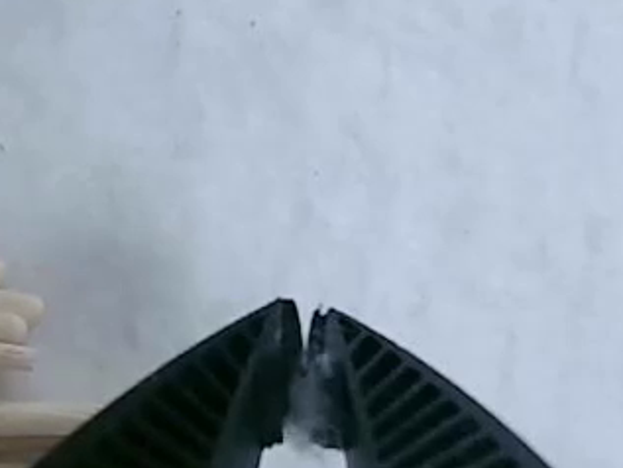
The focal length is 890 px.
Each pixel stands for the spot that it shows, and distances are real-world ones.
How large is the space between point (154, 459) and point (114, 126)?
9.8 centimetres

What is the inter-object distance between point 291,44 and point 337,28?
1.2 centimetres

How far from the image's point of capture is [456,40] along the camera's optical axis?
21.1 centimetres

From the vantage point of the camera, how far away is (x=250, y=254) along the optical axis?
0.602 feet

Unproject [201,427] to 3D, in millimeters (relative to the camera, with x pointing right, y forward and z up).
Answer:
(-13, 108, -23)

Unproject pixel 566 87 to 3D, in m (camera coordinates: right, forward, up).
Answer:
(0.063, 0.217, 0.036)

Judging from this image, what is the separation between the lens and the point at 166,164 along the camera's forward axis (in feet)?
0.601

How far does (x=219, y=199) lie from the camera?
18.4cm

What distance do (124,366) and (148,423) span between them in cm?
6.8

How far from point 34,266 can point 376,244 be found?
0.070 m

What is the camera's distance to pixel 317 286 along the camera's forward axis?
186 millimetres

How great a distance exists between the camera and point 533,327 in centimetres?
19.6

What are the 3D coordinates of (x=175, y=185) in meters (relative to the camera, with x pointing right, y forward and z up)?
(-0.028, 0.182, 0.010)

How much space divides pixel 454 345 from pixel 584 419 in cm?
3.3

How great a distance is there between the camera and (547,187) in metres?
0.207

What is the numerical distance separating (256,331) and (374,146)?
78 mm

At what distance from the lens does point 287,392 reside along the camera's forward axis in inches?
5.03

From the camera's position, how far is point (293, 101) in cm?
19.5
